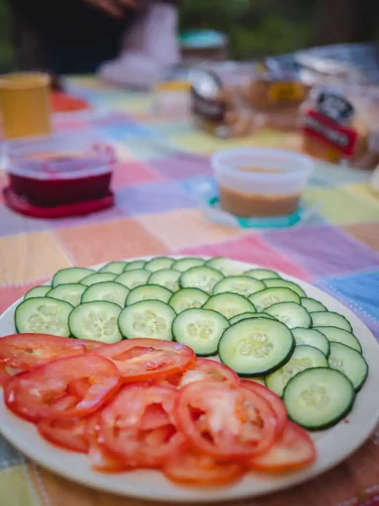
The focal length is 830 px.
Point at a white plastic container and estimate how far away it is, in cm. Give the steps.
Location: (260, 180)
Opposite edges: (216, 180), (307, 181)
Size in pixels = √((307 - 216)² + (181 - 180)²) = 91 px
Real size ≈ 9.3 cm
Depth = focal length × real size / size in pixels = 830 × 9.3 / 91 = 84.8 cm
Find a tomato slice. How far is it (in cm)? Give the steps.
Location: (55, 386)
Opposite edges: (5, 401), (119, 375)
Size in pixels = √((119 - 5)² + (401 - 375)²) = 117 px
Real size ≈ 7.6 cm
Depth = focal length × real size / size in pixels = 830 × 7.6 / 117 = 53.9 cm
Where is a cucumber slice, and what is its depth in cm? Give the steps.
Location: (255, 346)
Opposite edges: (218, 352), (294, 341)
Size in pixels = √((294 - 218)² + (352 - 341)²) = 77 px
Real size ≈ 5.3 cm
Depth = focal length × real size / size in pixels = 830 × 5.3 / 77 = 57.1 cm
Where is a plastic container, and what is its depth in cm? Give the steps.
Location: (59, 169)
Opposite edges: (6, 170), (112, 167)
Size in pixels = √((112 - 6)² + (170 - 167)²) = 106 px
Real size ≈ 11.0 cm
Depth = focal length × real size / size in pixels = 830 × 11.0 / 106 = 86.1 cm
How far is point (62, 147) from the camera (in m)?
0.901
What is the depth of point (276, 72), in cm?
115.3
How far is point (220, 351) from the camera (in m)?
0.572
